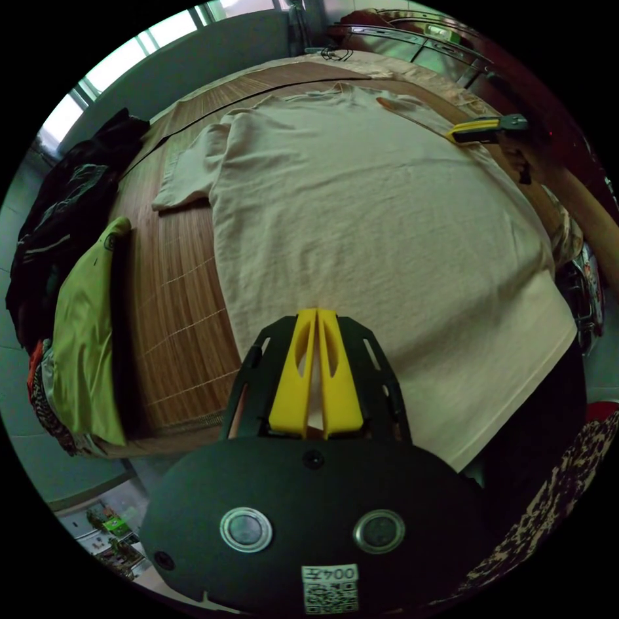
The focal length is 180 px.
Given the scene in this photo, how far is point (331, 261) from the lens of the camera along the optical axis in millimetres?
342

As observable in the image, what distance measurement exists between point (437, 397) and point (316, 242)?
0.393 m

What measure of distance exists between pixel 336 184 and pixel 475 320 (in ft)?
1.435

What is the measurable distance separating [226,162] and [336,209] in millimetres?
365

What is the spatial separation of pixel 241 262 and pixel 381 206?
328 mm

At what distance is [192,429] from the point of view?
0.309 meters

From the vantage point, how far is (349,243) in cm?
34.6

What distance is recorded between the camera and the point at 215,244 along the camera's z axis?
0.371 m

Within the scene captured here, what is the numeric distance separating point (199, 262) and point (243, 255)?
0.126 m

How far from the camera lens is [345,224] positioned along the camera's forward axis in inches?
14.04

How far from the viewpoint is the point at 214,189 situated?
39.4 centimetres

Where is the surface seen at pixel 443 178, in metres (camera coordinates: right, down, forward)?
(0.372, -0.370, 0.354)

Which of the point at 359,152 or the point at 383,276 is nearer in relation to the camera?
the point at 383,276

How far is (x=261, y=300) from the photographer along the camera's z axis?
0.340 metres

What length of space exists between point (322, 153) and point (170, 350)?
638mm

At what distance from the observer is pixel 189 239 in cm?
40.5

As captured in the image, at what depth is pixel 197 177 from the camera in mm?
456

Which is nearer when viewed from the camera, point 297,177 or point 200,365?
point 200,365

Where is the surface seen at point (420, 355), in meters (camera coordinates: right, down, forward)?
(0.205, 0.083, 0.296)

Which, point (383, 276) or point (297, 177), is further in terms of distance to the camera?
point (297, 177)

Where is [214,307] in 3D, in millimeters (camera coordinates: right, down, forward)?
(-201, -5, 361)
